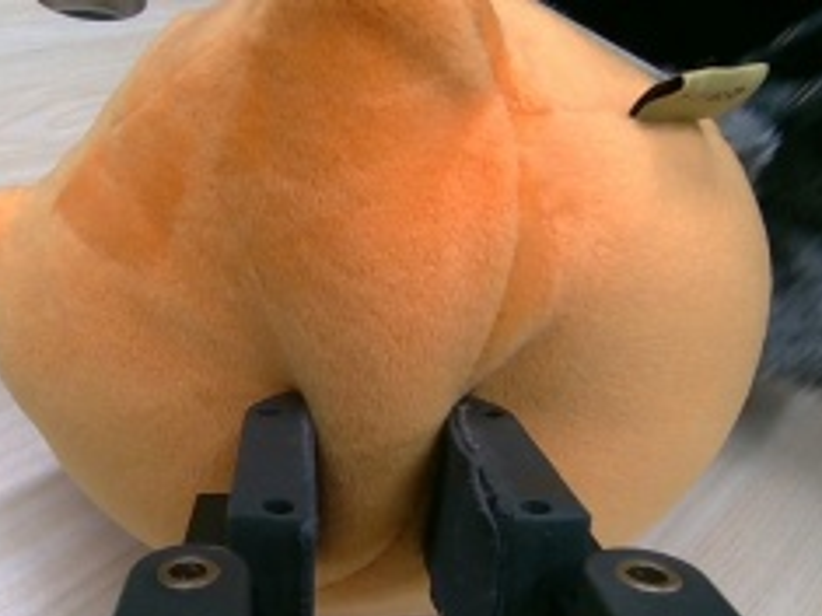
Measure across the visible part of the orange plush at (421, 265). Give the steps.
Actual size ~ 11.0 cm
Endpoints: (119, 520), (646, 76)
Size in the image = sqrt((646 - 119)**2 + (520 - 76)**2) = 689 px
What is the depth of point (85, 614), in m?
0.16
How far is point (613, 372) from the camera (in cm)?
10.6
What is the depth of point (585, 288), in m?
0.11
